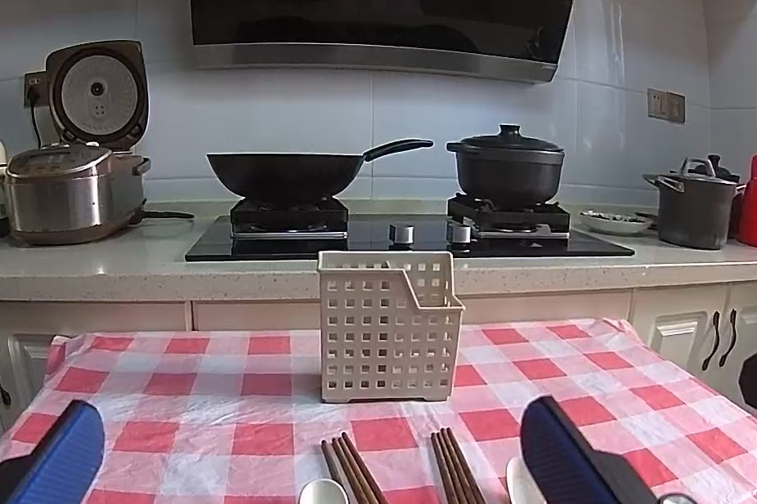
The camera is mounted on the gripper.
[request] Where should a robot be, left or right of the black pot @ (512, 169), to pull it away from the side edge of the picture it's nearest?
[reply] left
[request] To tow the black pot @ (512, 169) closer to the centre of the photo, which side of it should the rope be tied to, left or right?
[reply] left
